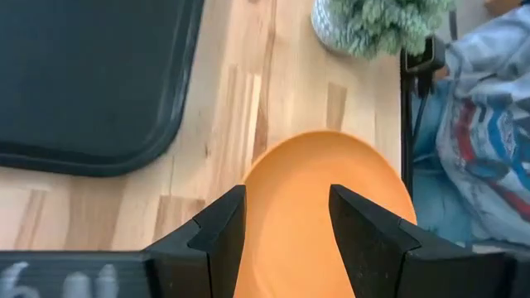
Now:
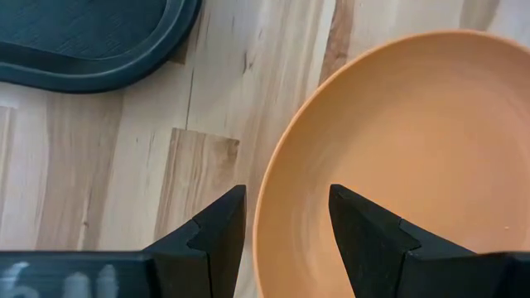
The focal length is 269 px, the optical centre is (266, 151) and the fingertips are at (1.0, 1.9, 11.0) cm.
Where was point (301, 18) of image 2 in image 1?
[239, 121]
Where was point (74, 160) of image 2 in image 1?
[88, 224]
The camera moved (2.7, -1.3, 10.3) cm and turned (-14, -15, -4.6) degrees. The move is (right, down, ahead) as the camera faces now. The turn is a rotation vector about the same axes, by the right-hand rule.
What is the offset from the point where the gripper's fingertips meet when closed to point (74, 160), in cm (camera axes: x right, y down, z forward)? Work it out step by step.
Same point in image 1: (88, 224)
Lens distortion: small
With the camera's turn undone = (88, 224) rotated by (14, 15, 4.6) degrees = (177, 142)
Disparity in x = 177 − 74 = 103 px
Pixels from centre = 177 − 266 = -89 px
Depth = (focal length × move right − pixels from centre × move ahead) ÷ disparity = (269 × 2.7 − (-89) × 10.3) ÷ 103 = (726.3 − (-916.7)) ÷ 103 = 1643 ÷ 103 = 16.0 cm
Right of the camera ≈ -11.6 cm
Down from the camera ≈ 0.5 cm
Offset = (right, down, depth) − fingertips = (-11.6, 0.5, 16.0) − (1.0, 1.9, 11.0) = (-12.6, -1.4, 5.0) cm
Between the fingers? no
